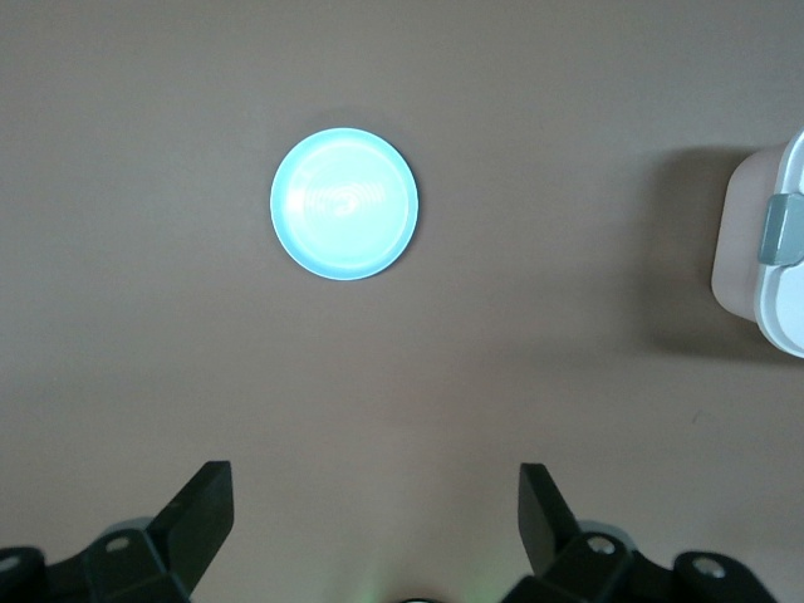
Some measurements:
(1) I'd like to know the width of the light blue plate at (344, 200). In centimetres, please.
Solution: 18.5 centimetres
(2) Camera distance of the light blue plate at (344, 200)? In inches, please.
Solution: 24.1 inches
